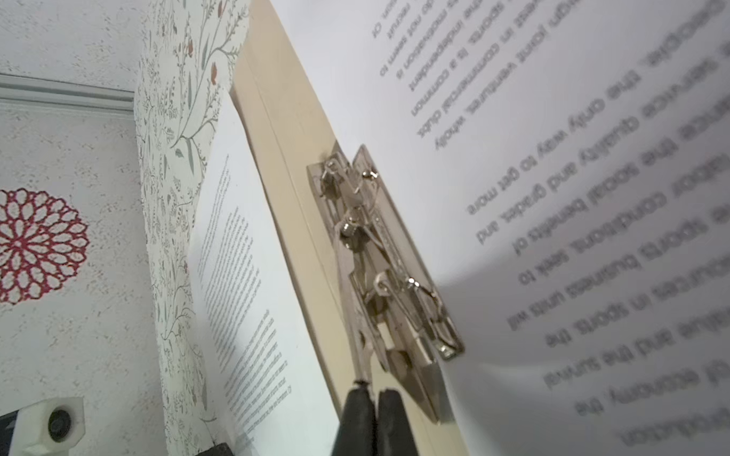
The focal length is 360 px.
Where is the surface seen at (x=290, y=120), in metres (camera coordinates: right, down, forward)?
(-0.034, -0.047, 0.165)

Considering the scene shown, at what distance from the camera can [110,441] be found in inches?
23.27

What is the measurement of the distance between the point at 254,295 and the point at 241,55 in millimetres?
137

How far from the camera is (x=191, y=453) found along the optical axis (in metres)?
0.422

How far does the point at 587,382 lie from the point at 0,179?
81.3 cm

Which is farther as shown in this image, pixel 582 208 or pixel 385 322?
pixel 385 322

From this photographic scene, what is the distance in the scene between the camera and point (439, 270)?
100 mm

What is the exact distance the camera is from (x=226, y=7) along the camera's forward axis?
0.768 feet

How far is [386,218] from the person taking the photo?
0.375 feet

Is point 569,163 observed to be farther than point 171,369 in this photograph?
No

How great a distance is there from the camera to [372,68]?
115 mm

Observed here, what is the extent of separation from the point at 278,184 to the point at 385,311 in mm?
94

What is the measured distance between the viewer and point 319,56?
0.141m

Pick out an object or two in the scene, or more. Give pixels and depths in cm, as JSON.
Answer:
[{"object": "metal clip", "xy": [384, 272], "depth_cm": 11.2}]

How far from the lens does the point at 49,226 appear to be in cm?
60.7

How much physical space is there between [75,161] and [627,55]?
32.00 inches

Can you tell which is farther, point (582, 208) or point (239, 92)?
point (239, 92)

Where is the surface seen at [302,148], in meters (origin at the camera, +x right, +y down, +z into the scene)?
(-0.027, -0.033, 0.157)
